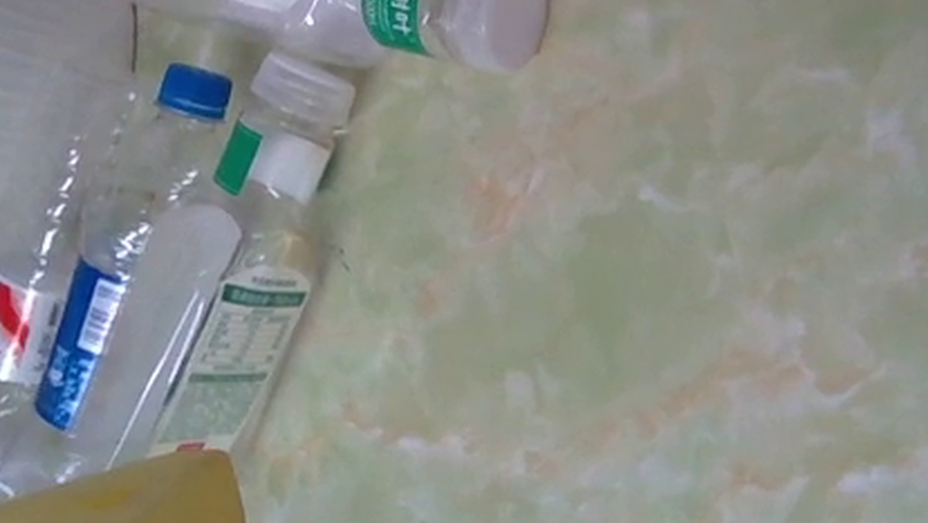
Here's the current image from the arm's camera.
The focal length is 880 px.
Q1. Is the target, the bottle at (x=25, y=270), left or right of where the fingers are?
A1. To bring the tool in line with the bottle at (x=25, y=270), nudge it left.

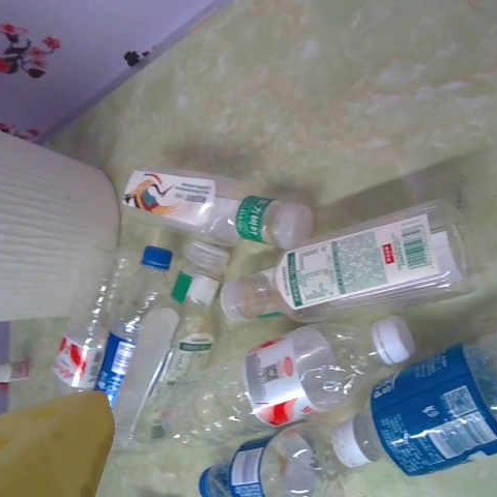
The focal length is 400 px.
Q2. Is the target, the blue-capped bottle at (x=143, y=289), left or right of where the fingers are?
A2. To bring the tool in line with the blue-capped bottle at (x=143, y=289), nudge it left.

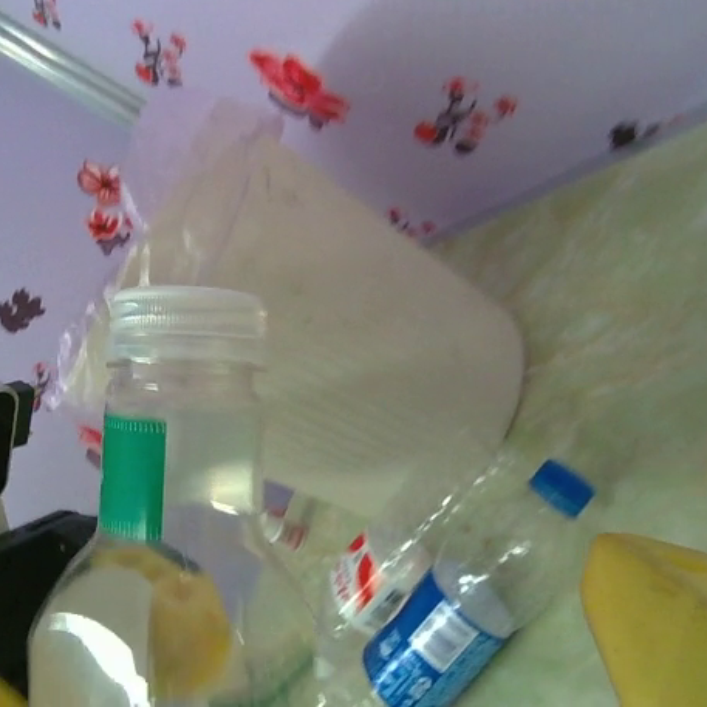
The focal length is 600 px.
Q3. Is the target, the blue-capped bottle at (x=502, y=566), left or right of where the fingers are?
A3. To bring the tool in line with the blue-capped bottle at (x=502, y=566), nudge it right.

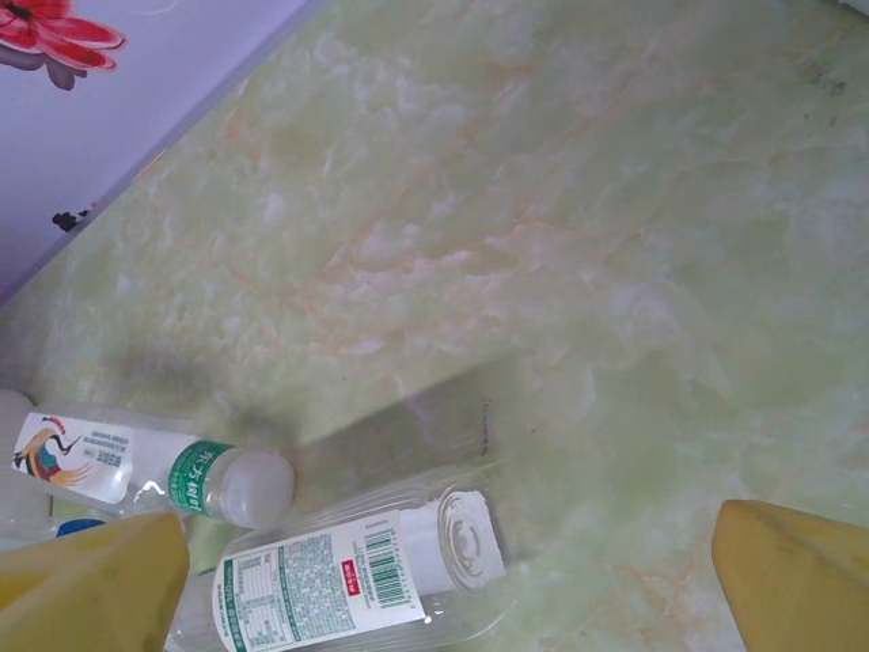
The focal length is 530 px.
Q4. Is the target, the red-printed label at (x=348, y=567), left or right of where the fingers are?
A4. To bring the tool in line with the red-printed label at (x=348, y=567), nudge it left.

